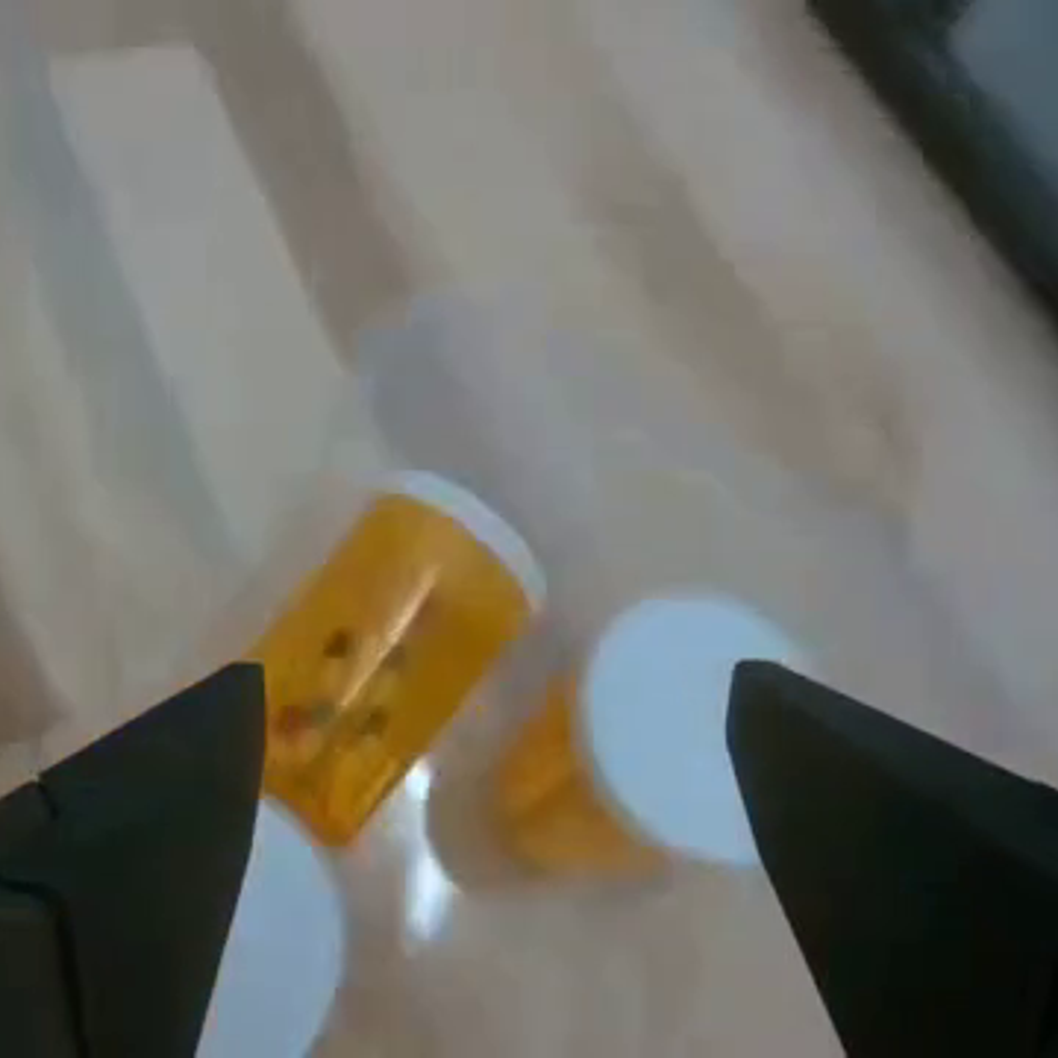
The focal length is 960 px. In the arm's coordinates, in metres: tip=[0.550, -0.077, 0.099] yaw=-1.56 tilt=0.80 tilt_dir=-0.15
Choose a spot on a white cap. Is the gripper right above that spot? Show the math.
White cap: at (677, 645)
Where the gripper would land: (390, 808)
Error right in the image ≈ 0.040 m
Error up in the image ≈ 0.021 m
Image right, in the arm's axes = (cos(yaw), sin(yaw)) = (cos(-1.56), sin(-1.56)) = (0.011, -1.000)
Image up, in the arm's axes = (-sin(yaw), cos(yaw)) = (1.000, 0.011)
Move = error right × image right + error up × image up = 0.040 × (0.011, -1.000) + 0.021 × (1.000, 0.011) = (0.021, -0.040) m
Target = tip + move = (0.550, -0.077) + (0.021, -0.040) = (0.571, -0.117) m
Distance to move = √(0.021² + (-0.040)²) = 0.045 m
Lined up (within 0.02 m)? 0.045 ≥ 0.02, so no
